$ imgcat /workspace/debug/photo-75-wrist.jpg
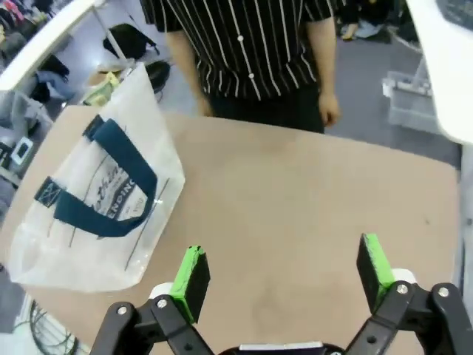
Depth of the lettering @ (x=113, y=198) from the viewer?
The camera is separated from the lettering @ (x=113, y=198) by 395 millimeters.
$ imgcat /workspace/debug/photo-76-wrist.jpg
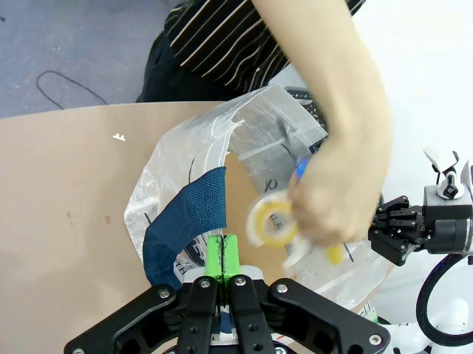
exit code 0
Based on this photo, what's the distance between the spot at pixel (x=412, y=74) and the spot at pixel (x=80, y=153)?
Between the spot at pixel (x=412, y=74) and the spot at pixel (x=80, y=153), the distance is 1416 millimeters.
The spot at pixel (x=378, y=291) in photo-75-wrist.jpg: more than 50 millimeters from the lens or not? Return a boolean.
True
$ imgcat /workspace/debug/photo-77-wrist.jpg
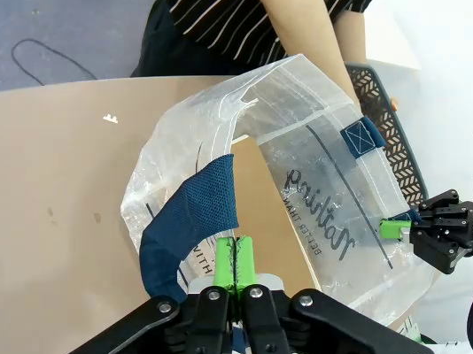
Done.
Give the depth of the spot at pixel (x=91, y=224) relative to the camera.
Measured from the camera, the spot at pixel (x=91, y=224) is 361 millimeters away.
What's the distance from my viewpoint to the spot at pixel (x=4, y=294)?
The depth at the spot at pixel (x=4, y=294) is 275 millimeters.
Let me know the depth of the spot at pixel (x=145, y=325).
In camera coordinates, the spot at pixel (x=145, y=325) has a depth of 93 millimeters.
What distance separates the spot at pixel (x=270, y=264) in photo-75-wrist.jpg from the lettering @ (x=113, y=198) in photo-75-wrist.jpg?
The direct distance between the spot at pixel (x=270, y=264) in photo-75-wrist.jpg and the lettering @ (x=113, y=198) in photo-75-wrist.jpg works out to 288 millimeters.
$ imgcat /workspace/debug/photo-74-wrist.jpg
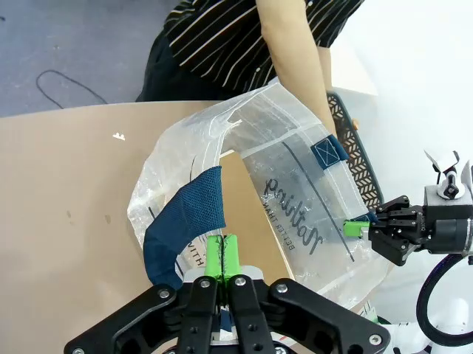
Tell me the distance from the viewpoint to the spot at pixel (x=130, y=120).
Looking through the camera, the spot at pixel (x=130, y=120) is about 426 millimeters away.
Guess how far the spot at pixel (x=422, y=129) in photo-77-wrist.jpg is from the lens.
The estimated depth of the spot at pixel (x=422, y=129) in photo-77-wrist.jpg from the camera is 1221 millimeters.
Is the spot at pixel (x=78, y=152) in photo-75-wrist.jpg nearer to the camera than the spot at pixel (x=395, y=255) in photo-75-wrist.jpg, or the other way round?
Measured from the camera, the closer of the spot at pixel (x=395, y=255) in photo-75-wrist.jpg and the spot at pixel (x=78, y=152) in photo-75-wrist.jpg is the spot at pixel (x=78, y=152) in photo-75-wrist.jpg.
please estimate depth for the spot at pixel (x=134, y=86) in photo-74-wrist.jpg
The depth at the spot at pixel (x=134, y=86) in photo-74-wrist.jpg is 1467 millimeters.
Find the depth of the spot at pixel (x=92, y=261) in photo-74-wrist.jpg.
The distance from the camera to the spot at pixel (x=92, y=261) in photo-74-wrist.jpg comes out to 323 millimeters.
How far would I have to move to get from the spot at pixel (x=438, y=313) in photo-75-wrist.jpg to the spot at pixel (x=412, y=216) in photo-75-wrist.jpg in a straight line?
The spot at pixel (x=438, y=313) in photo-75-wrist.jpg and the spot at pixel (x=412, y=216) in photo-75-wrist.jpg sit about 458 millimeters from each other.
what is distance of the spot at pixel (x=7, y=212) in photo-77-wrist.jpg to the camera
Measured from the camera, the spot at pixel (x=7, y=212) in photo-77-wrist.jpg is 309 millimeters away.
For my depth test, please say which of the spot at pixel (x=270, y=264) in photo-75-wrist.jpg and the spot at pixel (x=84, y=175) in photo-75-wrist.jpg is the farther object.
Between the spot at pixel (x=84, y=175) in photo-75-wrist.jpg and the spot at pixel (x=270, y=264) in photo-75-wrist.jpg, the one that lies farther from the camera is the spot at pixel (x=270, y=264) in photo-75-wrist.jpg.
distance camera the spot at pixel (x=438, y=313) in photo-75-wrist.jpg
Along the camera's viewing axis, the spot at pixel (x=438, y=313) in photo-75-wrist.jpg is 64 millimeters out.
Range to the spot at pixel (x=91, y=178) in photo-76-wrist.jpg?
Along the camera's viewing axis, the spot at pixel (x=91, y=178) in photo-76-wrist.jpg is 360 millimeters out.
